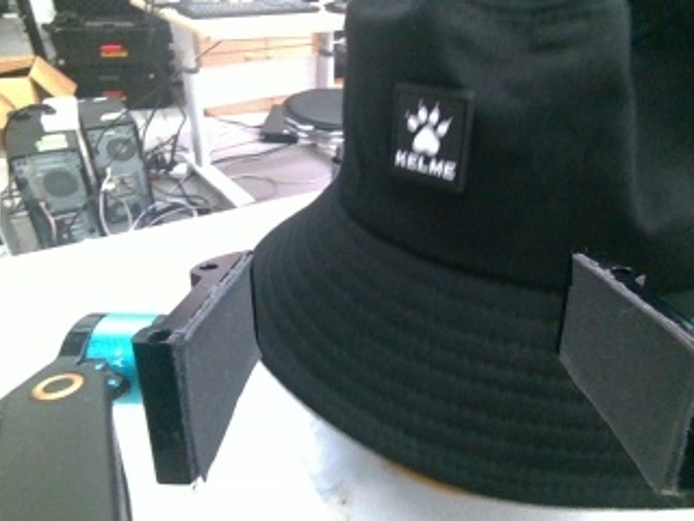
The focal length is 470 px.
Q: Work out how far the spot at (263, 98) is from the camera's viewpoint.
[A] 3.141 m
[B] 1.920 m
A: [B] 1.920 m
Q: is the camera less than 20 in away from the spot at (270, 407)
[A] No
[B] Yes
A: [B] Yes
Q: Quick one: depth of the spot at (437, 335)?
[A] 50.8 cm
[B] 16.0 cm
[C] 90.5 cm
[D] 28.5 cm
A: [B] 16.0 cm
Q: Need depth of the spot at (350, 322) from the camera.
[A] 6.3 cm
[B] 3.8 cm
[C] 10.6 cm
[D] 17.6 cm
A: [D] 17.6 cm
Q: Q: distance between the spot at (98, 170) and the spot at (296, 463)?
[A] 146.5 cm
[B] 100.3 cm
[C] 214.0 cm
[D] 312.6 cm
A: [A] 146.5 cm
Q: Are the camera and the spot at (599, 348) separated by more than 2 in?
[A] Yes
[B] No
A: [A] Yes
